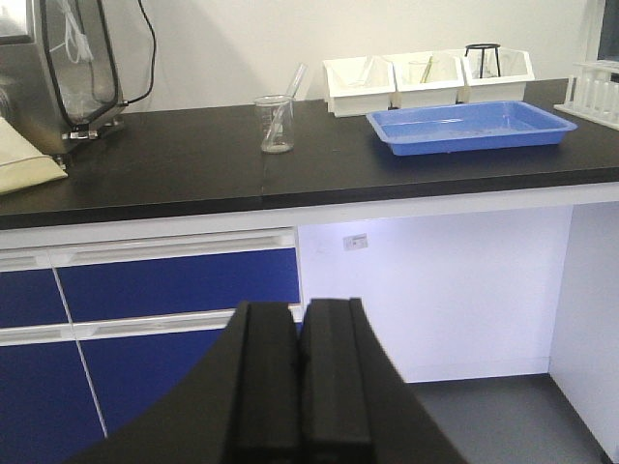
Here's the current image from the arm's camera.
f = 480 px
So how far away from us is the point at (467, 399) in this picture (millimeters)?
Roughly 1260mm
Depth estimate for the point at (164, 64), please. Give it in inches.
Roughly 52.9in
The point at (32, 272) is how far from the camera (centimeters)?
Roughly 76.6cm
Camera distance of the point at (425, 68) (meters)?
Roughly 1.165m
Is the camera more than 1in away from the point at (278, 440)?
Yep
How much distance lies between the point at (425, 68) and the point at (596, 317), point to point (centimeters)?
Roughly 69.3cm
